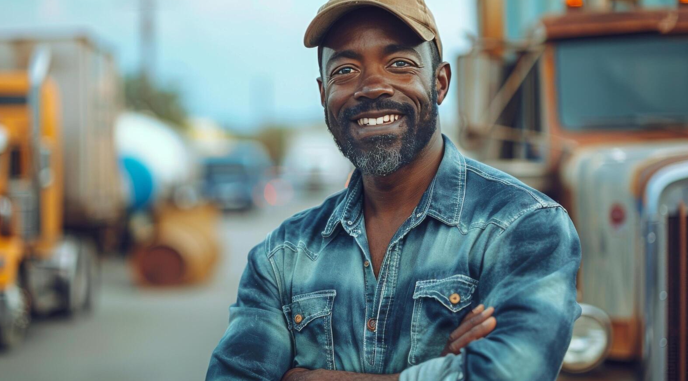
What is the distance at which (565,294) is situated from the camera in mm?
1904

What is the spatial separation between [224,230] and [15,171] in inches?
591

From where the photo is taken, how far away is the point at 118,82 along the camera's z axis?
14.7 m

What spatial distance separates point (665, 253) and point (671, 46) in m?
1.90

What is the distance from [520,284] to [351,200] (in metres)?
0.59

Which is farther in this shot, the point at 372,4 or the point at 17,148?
the point at 17,148

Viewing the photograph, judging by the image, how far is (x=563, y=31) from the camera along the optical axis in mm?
4926

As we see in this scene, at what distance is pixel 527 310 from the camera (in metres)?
1.86

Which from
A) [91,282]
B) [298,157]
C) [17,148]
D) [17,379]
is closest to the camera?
[17,379]

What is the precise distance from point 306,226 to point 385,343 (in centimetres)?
44

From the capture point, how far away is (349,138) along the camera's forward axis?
218 centimetres

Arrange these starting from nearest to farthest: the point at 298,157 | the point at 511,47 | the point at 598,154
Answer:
the point at 598,154 < the point at 511,47 < the point at 298,157

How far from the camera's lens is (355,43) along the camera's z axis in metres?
2.10

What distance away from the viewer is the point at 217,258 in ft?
46.9

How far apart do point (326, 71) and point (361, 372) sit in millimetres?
819

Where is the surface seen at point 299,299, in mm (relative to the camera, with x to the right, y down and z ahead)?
(-122, 299, 2183)

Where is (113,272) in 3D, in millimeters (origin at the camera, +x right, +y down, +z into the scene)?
(-4460, 1590, 15494)

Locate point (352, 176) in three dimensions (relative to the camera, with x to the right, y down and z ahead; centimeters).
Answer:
(2, -4, 238)

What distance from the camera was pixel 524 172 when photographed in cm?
477

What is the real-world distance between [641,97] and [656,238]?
1674mm

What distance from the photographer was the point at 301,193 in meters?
42.6

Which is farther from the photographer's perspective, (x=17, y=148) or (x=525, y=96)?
(x=17, y=148)

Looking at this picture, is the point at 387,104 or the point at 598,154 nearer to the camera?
the point at 387,104
